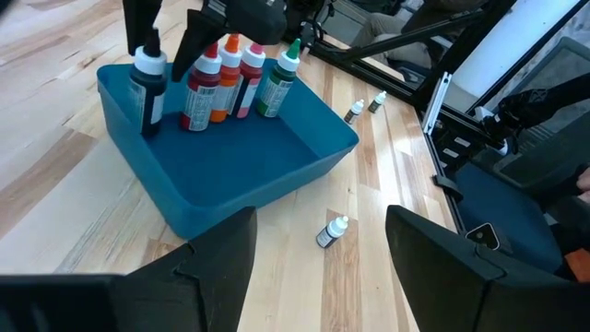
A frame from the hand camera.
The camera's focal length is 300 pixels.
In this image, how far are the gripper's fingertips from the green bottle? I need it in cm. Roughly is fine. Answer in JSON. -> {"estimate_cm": 33}
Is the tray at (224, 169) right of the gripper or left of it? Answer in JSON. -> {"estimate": "left"}
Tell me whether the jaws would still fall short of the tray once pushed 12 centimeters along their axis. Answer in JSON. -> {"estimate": true}
